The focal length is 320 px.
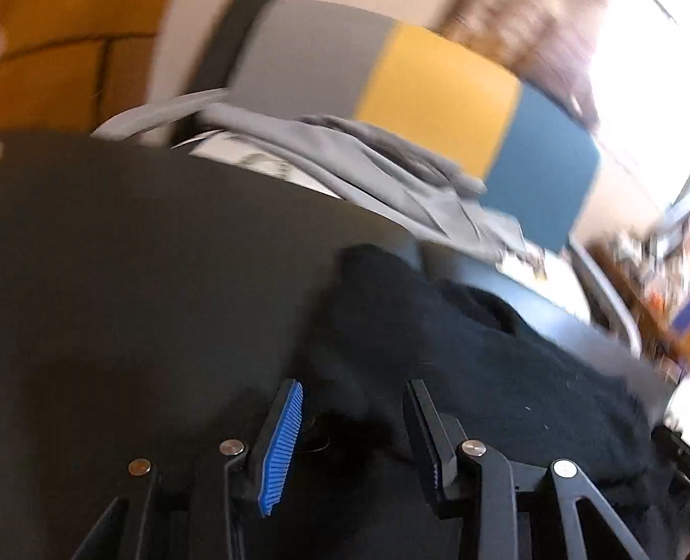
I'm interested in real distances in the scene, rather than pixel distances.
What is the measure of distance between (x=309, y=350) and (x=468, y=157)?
76.9cm

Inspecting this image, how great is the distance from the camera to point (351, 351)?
17.2cm

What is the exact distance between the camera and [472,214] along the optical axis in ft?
2.223

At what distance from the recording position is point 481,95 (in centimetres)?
68.6

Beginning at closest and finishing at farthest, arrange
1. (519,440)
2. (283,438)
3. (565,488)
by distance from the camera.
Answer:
(565,488), (283,438), (519,440)

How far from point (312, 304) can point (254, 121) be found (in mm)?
582

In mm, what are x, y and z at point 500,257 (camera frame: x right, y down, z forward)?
(308, -48, 575)

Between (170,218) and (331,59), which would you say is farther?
(331,59)

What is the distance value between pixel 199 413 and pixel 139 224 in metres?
0.164

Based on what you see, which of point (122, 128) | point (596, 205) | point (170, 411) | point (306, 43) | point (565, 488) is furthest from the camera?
point (596, 205)

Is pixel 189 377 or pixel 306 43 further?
pixel 306 43

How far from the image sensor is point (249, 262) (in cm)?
22.0

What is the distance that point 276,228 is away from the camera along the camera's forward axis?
263 millimetres

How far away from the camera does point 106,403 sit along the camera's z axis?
11.0 cm

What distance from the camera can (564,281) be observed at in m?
0.685

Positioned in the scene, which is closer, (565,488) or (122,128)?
(565,488)

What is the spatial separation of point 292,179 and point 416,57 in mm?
495

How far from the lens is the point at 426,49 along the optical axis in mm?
652

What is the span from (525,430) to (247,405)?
0.164 meters

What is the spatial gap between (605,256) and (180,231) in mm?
1454

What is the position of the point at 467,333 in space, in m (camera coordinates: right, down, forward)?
(0.086, 0.037, 0.209)

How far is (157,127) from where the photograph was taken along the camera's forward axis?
0.516 metres

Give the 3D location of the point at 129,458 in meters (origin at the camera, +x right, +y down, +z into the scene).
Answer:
(-0.094, 0.075, 0.097)
